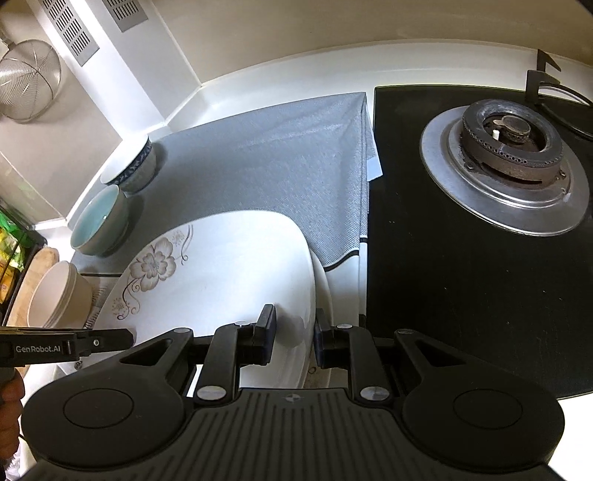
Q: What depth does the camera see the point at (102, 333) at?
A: I'd estimate 16.9 cm.
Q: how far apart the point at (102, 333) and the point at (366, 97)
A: I get 40.7 cm.
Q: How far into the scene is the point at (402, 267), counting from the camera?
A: About 19.7 cm.
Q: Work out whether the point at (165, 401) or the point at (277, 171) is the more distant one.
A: The point at (277, 171) is deeper.
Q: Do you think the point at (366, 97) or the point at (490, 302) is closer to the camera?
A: I'd say the point at (490, 302).
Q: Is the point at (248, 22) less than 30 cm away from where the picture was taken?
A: no
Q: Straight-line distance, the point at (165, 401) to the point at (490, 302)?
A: Around 19.7 cm, point to point.
